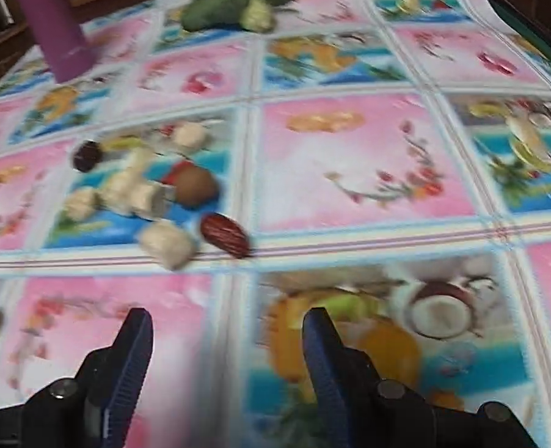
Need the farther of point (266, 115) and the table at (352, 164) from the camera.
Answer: The more distant is point (266, 115).
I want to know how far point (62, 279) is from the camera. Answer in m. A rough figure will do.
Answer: Roughly 0.19 m from the viewpoint.
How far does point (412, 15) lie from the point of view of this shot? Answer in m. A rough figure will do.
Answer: The depth is 0.39 m.
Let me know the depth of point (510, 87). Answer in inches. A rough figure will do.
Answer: Estimated at 11 in.
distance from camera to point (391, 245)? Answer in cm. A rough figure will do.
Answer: Around 18 cm.
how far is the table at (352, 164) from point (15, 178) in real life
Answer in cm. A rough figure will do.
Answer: It's about 28 cm.
